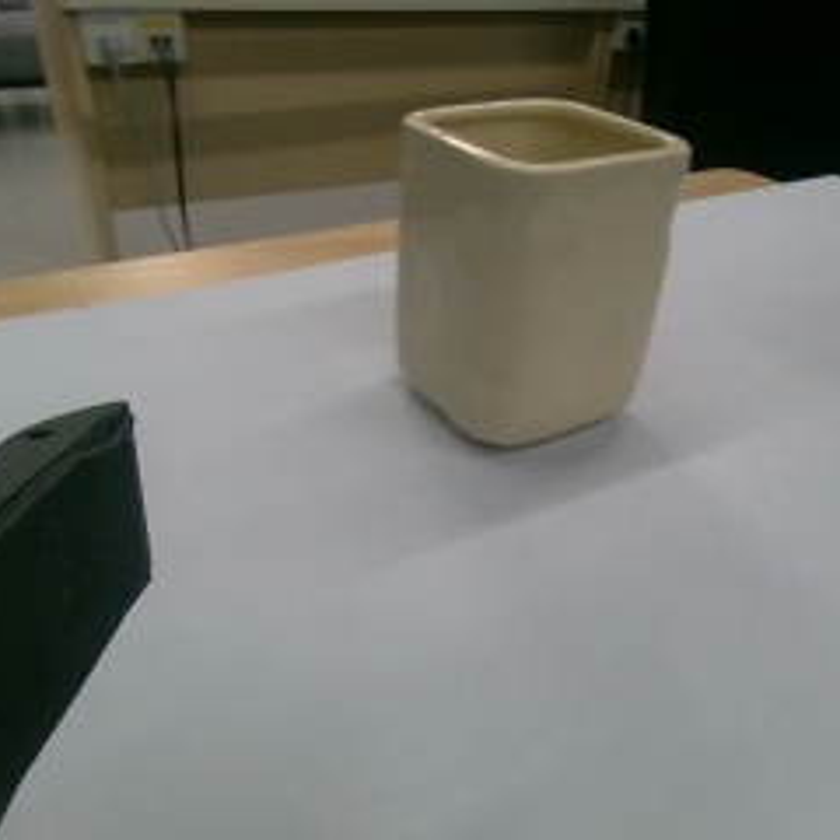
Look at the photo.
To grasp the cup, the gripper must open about 9.5 centimeters.
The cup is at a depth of 24.0 centimeters.
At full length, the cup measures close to 13.6 centimeters.
